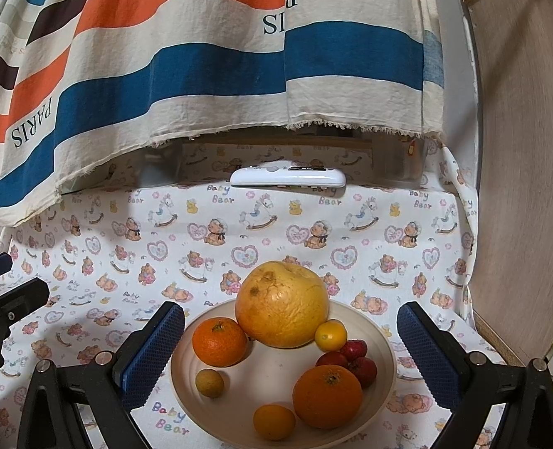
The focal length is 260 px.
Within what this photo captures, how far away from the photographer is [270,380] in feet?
0.63

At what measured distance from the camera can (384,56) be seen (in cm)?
20.1

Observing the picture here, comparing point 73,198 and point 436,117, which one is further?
point 73,198

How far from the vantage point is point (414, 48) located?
197mm

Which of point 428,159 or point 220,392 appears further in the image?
point 428,159

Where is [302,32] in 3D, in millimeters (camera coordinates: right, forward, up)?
(24, 215, 205)

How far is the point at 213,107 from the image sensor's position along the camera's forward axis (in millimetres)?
268

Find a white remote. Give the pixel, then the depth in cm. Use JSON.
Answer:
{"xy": [288, 177], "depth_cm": 29.7}

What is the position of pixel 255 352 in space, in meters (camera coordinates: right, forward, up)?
(-0.021, 0.222, -0.122)

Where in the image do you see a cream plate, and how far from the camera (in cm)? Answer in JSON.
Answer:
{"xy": [379, 360], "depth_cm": 19.2}

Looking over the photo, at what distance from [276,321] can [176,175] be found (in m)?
0.26

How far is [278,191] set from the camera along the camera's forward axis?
0.31 meters

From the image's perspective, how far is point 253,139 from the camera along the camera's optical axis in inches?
17.27

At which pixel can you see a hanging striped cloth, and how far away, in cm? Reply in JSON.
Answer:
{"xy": [209, 52], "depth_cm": 23.7}

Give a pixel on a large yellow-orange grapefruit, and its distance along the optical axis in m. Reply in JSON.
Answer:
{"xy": [282, 304], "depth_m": 0.205}

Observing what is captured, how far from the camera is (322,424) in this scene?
13.0 centimetres

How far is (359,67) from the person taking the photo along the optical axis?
208 mm

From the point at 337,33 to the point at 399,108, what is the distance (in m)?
0.10

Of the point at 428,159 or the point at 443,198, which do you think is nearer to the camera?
the point at 443,198

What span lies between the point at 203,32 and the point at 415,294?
424 millimetres

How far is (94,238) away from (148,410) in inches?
12.05

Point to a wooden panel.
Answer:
(541, 156)

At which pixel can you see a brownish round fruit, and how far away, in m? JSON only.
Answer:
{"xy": [210, 383], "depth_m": 0.168}
